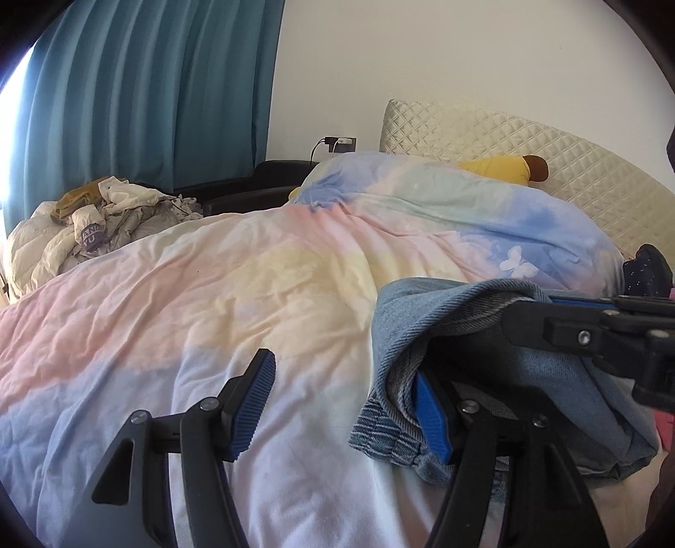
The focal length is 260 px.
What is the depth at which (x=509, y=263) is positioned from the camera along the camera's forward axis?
37.3 cm

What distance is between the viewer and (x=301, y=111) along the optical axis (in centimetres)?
126.6

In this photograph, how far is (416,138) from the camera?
0.85 metres

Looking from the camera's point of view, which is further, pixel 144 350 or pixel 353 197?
pixel 353 197

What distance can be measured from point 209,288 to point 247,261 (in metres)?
0.09

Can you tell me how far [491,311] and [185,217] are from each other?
45.55 inches

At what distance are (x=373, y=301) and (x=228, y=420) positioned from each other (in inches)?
11.50

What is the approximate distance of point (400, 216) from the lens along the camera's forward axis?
1.896 feet

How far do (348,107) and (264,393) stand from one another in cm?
136.7

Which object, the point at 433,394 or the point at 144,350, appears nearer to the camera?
the point at 433,394

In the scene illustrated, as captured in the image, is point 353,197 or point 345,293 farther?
point 353,197

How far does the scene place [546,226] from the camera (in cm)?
34.9

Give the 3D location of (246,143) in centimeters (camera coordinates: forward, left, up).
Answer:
(142.9, 59.8, 94.0)

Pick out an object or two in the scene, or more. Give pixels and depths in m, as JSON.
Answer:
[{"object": "quilted headboard", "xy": [527, 143], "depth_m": 0.591}, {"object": "blue denim garment", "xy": [498, 337], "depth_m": 0.095}]

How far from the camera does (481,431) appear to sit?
0.06 meters

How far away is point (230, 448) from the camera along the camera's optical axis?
62mm

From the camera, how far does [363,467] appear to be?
6.09 inches

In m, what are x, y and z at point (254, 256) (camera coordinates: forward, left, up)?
(0.422, 0.142, 0.053)
